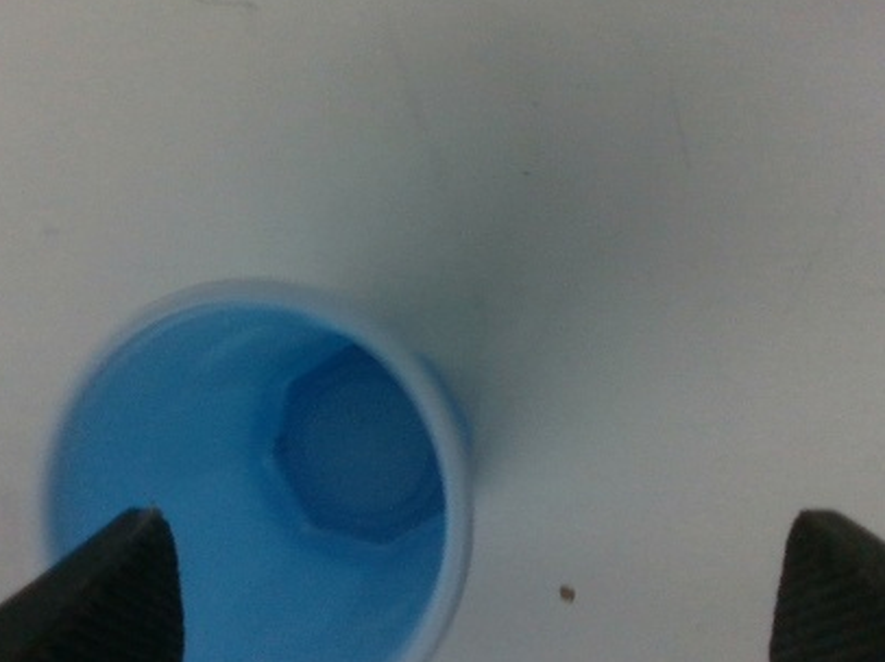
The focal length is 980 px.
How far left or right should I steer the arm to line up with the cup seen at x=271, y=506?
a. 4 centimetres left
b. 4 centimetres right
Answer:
a.
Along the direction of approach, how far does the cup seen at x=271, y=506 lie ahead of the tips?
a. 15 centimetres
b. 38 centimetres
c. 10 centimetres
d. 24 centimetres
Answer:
c.
